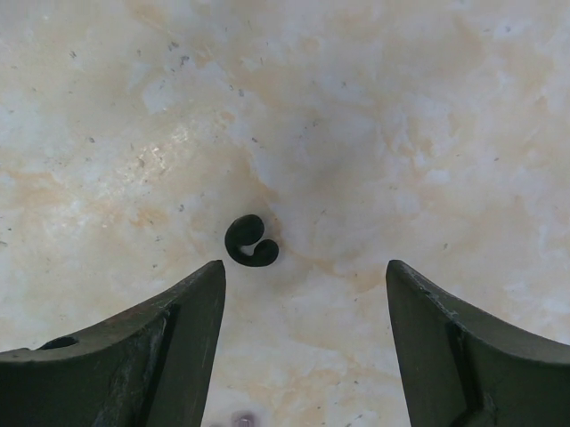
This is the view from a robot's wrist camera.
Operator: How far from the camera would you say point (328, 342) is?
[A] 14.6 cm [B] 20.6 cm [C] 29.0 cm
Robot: [B]
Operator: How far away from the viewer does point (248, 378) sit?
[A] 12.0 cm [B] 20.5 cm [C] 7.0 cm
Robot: [B]
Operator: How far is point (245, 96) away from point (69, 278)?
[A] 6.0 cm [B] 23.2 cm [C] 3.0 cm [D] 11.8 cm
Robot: [D]
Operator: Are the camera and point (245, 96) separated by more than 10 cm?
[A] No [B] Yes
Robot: [B]
